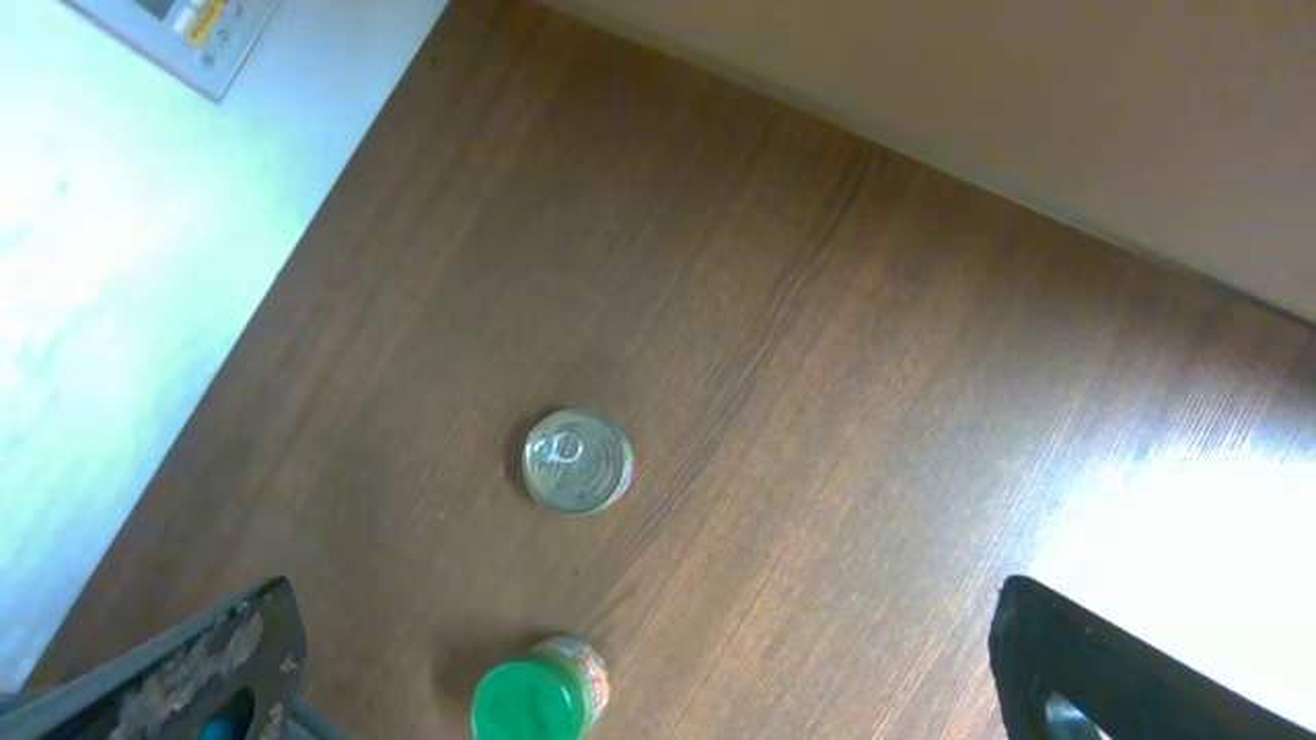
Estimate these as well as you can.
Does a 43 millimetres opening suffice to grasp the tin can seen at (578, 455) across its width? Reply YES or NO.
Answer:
NO
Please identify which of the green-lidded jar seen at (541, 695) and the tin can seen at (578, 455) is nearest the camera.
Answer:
That's the green-lidded jar.
